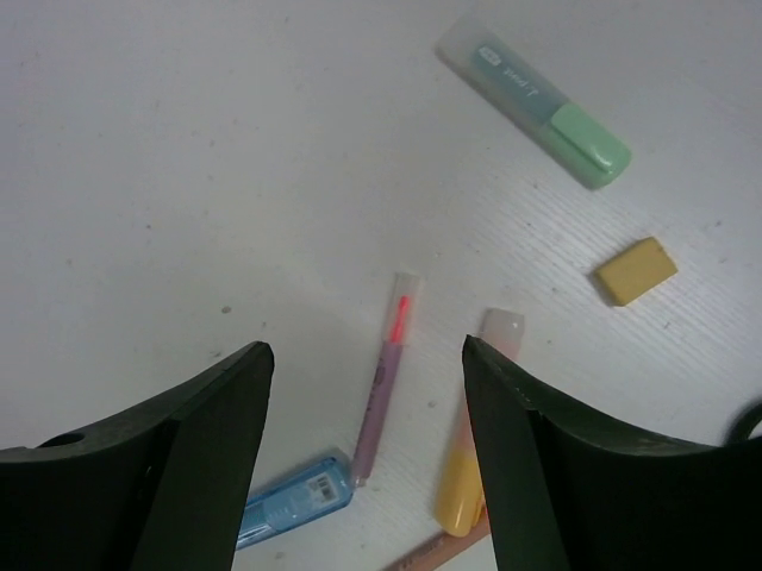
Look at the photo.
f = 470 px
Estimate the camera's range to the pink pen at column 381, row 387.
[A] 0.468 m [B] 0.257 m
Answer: B
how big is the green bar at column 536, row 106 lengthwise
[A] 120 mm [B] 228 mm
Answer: A
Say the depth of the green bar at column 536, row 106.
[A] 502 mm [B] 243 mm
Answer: B
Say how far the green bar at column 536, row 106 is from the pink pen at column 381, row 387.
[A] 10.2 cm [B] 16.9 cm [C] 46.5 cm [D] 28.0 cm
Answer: B
